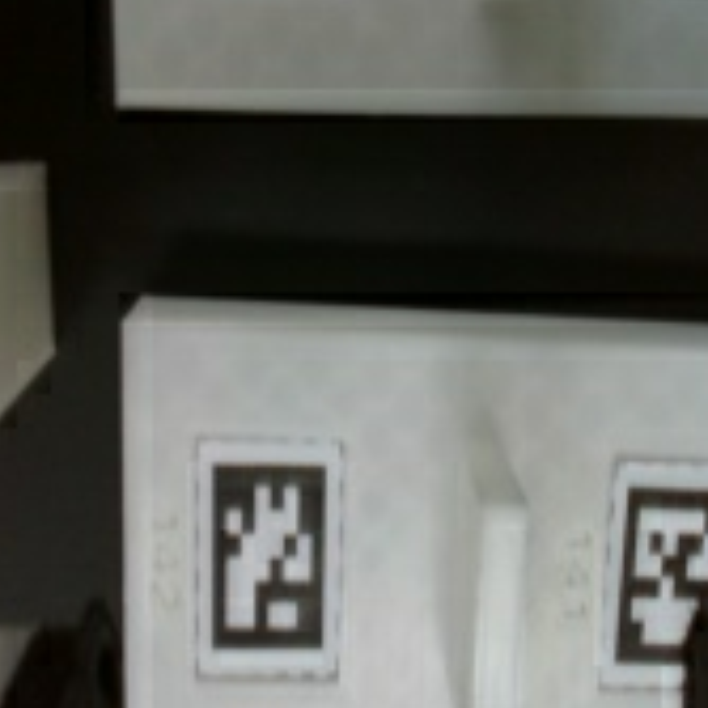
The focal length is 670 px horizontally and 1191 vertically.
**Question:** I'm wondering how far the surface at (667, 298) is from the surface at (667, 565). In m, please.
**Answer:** I get 0.029 meters.

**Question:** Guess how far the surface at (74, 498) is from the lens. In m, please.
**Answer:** It's roughly 0.130 meters from the lens.

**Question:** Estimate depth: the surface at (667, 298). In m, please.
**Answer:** Depth: 0.130 meters.

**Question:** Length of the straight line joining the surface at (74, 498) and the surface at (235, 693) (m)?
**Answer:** 0.038 meters

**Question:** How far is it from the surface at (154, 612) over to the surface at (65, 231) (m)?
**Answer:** My estimate is 0.042 meters.

